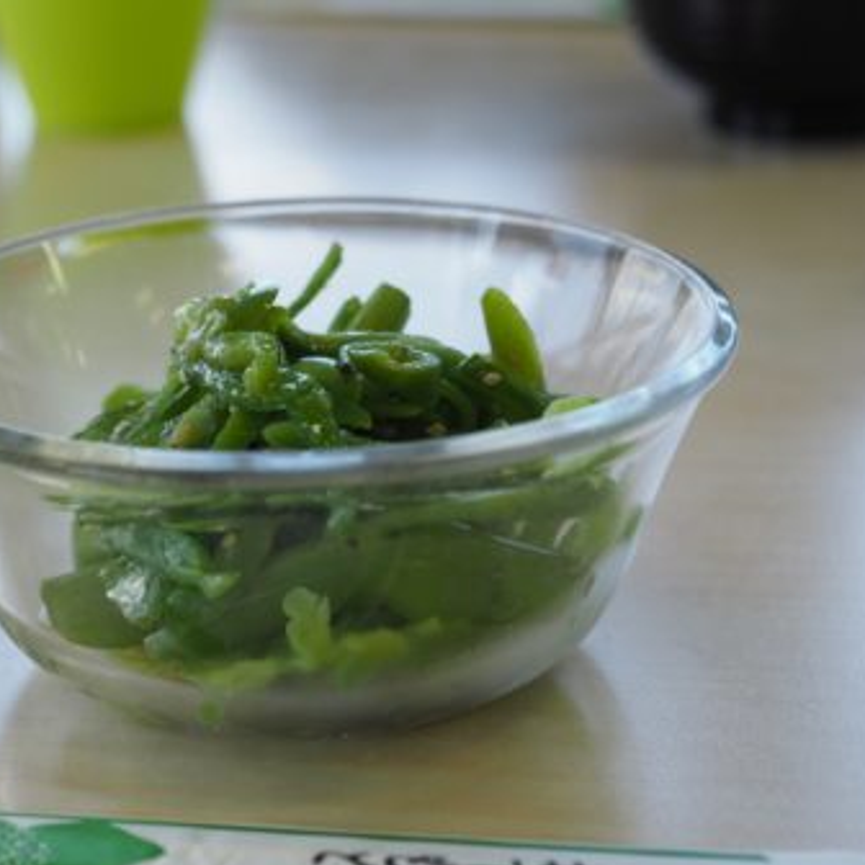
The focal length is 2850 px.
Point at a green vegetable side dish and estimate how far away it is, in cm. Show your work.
Pixel: (335, 539)
Edge pixels: (42, 585), (613, 451)
Apparent size = √((613 − 42)² + (585 − 451)²) = 587 px
Actual size ≈ 6.7 cm
Distance = focal length × actual size / apparent size = 2850 × 6.7 / 587 = 32.5 cm
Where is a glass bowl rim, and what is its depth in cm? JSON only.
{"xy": [317, 459], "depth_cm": 30.8}
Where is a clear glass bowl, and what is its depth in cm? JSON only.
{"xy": [297, 523], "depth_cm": 31.7}
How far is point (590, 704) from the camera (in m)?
0.35
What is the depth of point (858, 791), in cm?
32.7
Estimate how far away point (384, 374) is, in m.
0.34
